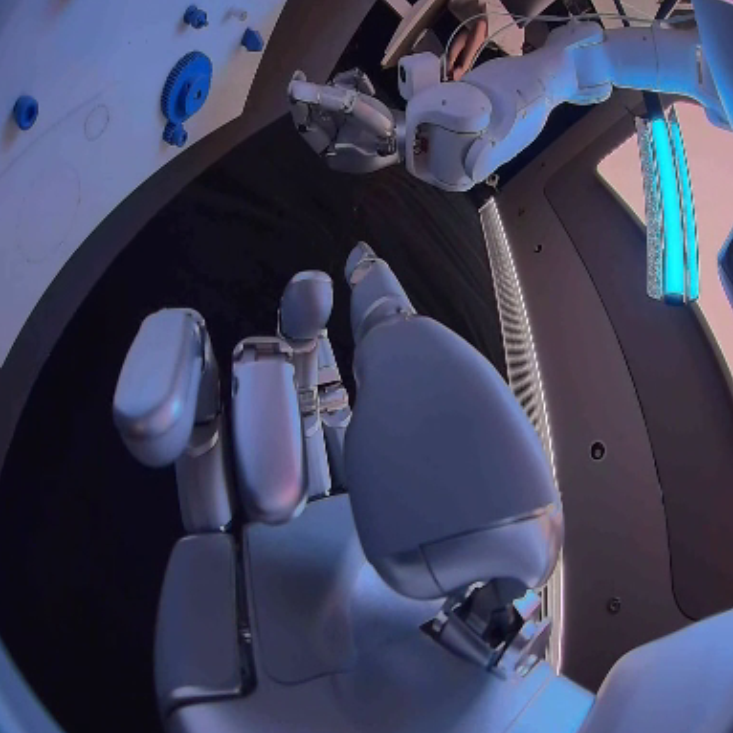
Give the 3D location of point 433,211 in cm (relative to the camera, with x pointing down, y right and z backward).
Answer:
(-87.3, 47.3, -165.0)

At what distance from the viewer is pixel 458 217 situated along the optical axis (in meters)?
2.012

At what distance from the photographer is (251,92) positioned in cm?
28.3

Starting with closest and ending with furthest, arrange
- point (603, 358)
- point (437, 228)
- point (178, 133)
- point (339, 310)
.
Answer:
point (178, 133)
point (339, 310)
point (603, 358)
point (437, 228)

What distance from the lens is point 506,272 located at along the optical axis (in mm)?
2001

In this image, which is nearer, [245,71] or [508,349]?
[245,71]

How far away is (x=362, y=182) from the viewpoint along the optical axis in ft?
3.723

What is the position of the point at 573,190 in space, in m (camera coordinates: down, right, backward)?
(-1.164, 1.757, -1.550)

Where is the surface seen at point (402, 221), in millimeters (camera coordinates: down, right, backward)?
(-625, 195, -1289)

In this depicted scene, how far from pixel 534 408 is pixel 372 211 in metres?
1.298

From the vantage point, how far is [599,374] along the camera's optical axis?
110.4 cm

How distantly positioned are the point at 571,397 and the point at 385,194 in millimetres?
1424

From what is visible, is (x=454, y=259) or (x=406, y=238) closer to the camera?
(x=406, y=238)

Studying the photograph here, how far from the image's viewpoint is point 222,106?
0.237 m

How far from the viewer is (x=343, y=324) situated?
70.3 centimetres

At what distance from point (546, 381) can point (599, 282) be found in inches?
25.72

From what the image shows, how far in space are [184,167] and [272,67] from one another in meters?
0.189

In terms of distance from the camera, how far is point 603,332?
113.6 centimetres

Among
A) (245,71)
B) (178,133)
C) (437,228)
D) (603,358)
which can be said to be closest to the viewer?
(178,133)

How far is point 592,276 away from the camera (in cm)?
127.5

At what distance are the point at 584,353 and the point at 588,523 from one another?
0.785 metres

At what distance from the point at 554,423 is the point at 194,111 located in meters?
1.744
